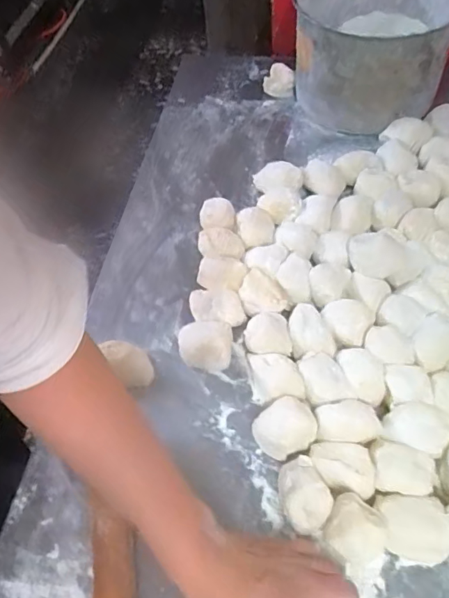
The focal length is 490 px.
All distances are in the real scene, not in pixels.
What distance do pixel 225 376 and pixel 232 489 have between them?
4.34 inches

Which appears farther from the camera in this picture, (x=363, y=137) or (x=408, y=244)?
(x=363, y=137)

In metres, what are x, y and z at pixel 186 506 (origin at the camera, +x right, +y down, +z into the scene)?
(-0.026, 0.143, 0.339)

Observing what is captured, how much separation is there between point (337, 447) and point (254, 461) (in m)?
0.078

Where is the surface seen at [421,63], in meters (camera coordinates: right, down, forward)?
(0.231, -0.275, 0.575)

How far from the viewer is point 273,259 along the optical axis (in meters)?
0.541

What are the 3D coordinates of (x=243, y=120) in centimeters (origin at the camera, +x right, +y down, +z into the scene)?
(2.8, -26.5, 73.0)

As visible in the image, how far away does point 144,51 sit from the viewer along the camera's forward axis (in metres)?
2.410

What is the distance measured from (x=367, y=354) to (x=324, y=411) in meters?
0.071

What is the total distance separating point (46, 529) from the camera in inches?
16.87

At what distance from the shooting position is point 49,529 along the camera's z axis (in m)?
0.429

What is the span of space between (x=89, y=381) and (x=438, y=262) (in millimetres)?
372

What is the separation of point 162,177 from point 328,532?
485 millimetres

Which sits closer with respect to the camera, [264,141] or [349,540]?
[349,540]

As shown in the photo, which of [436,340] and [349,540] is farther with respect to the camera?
[436,340]

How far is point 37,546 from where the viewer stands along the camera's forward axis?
42.1cm

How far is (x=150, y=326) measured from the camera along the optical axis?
21.45 inches

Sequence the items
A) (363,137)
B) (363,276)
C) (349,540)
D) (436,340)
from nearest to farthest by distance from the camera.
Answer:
(349,540) → (436,340) → (363,276) → (363,137)

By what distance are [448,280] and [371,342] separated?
0.339ft

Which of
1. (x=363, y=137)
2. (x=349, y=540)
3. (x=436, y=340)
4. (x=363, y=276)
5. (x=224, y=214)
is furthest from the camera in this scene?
(x=363, y=137)

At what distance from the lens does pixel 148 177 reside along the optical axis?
0.671 metres

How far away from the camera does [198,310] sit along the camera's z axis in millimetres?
523

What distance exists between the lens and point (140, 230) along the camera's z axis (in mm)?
619
